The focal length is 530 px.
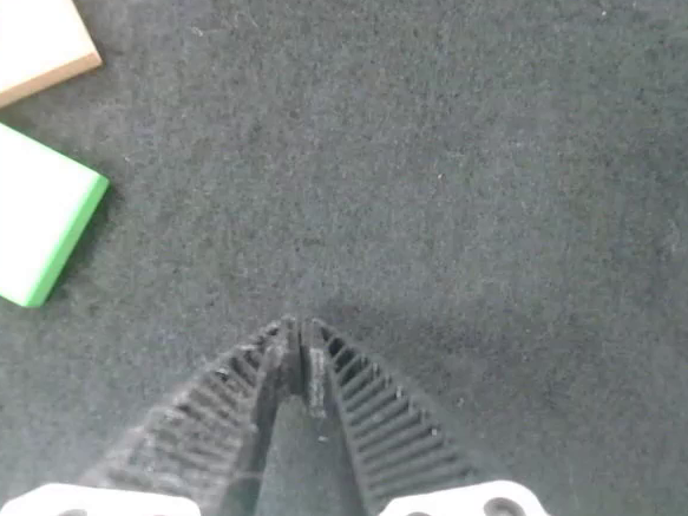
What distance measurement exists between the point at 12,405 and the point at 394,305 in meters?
0.104

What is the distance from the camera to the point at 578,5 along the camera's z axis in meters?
0.157

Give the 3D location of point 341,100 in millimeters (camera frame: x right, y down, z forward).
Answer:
(-1, -44, 150)

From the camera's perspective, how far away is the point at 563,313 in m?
0.150

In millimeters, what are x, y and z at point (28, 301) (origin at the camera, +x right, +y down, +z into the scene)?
(-75, 10, 127)

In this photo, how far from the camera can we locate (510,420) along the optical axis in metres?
0.147

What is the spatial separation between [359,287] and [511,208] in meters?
0.049

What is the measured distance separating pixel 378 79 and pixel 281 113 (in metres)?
0.029

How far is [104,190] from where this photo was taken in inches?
5.34

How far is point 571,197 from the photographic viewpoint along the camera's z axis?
15.4 centimetres

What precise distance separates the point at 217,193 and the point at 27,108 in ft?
0.181

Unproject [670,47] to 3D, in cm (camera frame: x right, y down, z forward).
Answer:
(9.6, -6.2, 15.9)

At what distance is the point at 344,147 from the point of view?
14.9 centimetres

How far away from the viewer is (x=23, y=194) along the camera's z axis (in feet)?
0.418

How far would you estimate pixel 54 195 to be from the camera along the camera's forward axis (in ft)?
0.420

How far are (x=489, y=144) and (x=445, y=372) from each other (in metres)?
0.065

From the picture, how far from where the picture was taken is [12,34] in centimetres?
13.8
